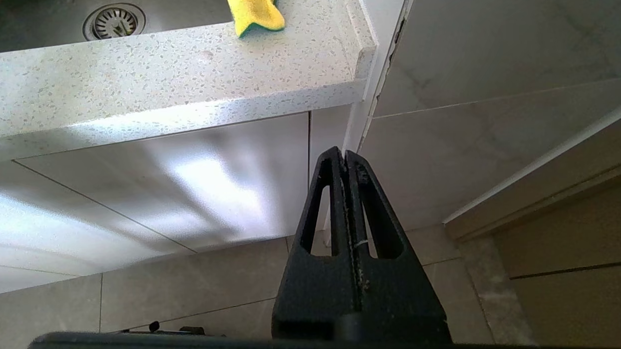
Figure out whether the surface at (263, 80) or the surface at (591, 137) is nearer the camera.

the surface at (263, 80)

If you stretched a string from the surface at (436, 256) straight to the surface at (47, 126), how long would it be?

118.3 cm

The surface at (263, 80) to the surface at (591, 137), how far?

59.4 cm

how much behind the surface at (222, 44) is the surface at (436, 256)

85.0 cm

